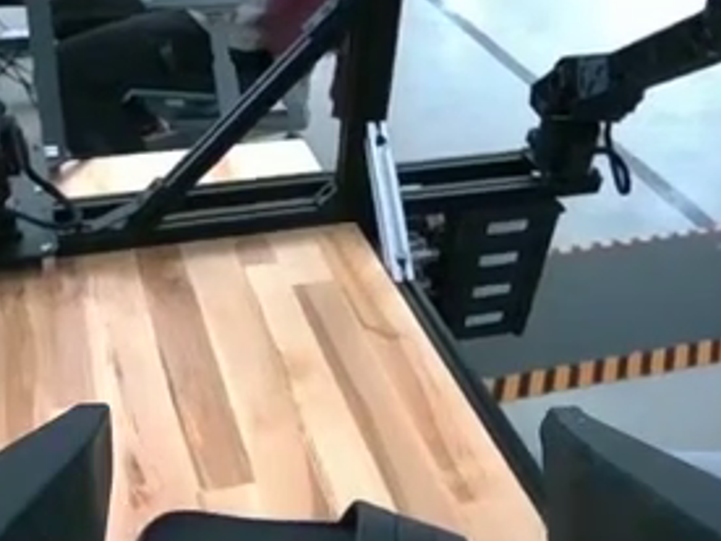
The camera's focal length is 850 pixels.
Query: Camera distance of the point at (471, 176) (inches)? Round it.
Result: Approx. 38 inches.
Query: Camera distance of the point at (539, 100) (inches)? Round it.
Result: Approx. 37 inches.
Query: Camera distance of the point at (591, 189) (inches)? Round it.
Result: Approx. 39 inches.
Query: Camera distance of the point at (481, 435) (inches)? Round it.
Result: Approx. 26 inches.
Query: Camera distance of the point at (445, 490) (inches)? Round it.
Result: Approx. 24 inches.
Query: Camera distance of the point at (547, 395) (inches)? Round it.
Result: Approx. 78 inches.
